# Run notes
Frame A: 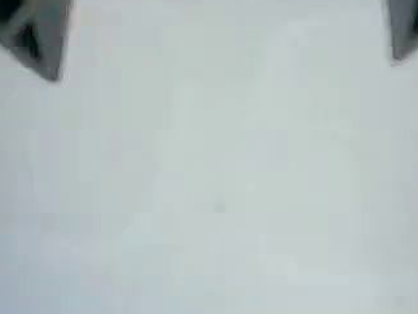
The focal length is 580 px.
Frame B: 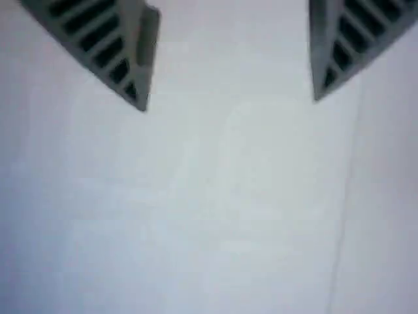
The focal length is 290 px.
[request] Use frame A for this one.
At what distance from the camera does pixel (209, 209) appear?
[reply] That's 270 mm.
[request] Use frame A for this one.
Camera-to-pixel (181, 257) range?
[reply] 266 mm, roughly.
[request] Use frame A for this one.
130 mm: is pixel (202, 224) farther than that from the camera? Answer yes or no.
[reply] yes
